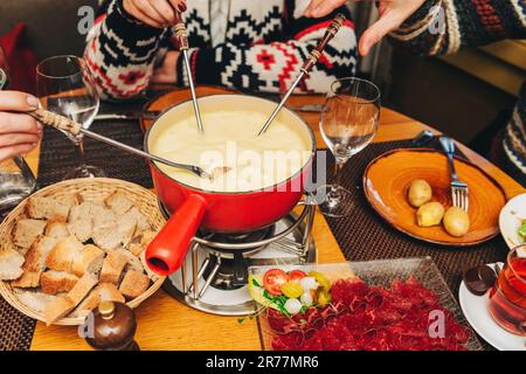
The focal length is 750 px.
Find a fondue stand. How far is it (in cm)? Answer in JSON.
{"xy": [233, 261], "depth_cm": 102.1}
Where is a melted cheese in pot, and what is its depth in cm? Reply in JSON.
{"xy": [233, 151], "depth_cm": 99.0}
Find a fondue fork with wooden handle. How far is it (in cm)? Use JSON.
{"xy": [78, 130], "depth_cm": 90.2}
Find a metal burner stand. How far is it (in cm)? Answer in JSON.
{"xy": [247, 250], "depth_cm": 102.0}
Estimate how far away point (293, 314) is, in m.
0.931
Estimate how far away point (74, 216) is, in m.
1.031
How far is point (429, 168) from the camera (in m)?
1.229
